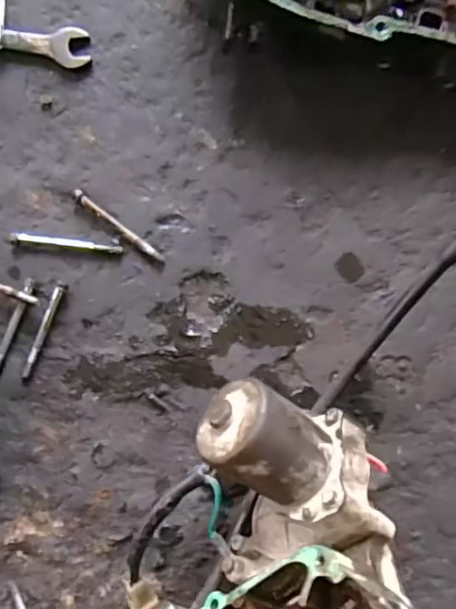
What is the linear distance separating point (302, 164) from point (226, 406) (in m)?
0.18

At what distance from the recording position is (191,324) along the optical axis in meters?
0.40

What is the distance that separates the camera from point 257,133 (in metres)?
0.41

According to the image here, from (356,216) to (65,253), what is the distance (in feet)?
0.63

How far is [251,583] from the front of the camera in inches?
12.20

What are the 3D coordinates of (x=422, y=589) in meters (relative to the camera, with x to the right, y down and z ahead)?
(0.131, 0.191, 0.393)

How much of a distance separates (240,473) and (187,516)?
0.382 feet

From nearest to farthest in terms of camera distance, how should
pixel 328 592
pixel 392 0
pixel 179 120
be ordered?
pixel 328 592 < pixel 392 0 < pixel 179 120

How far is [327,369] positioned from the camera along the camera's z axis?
0.40 meters

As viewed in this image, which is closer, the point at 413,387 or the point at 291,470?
the point at 291,470

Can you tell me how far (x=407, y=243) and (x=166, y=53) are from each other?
0.658ft

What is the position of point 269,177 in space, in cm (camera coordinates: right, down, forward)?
(2.7, -8.2, 40.6)

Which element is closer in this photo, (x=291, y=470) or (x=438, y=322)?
(x=291, y=470)

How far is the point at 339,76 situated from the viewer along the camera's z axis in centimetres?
41.1

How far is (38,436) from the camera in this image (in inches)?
15.36

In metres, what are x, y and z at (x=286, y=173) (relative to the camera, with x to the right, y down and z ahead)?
(0.039, -0.084, 0.407)

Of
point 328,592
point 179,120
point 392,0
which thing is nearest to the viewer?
point 328,592

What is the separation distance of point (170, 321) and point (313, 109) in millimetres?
167

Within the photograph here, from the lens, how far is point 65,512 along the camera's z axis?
0.39m

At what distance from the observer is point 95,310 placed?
1.285 feet

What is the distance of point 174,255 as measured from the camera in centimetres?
39.8

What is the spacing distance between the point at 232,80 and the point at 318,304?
15.6 centimetres

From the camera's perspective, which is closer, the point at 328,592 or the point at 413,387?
the point at 328,592
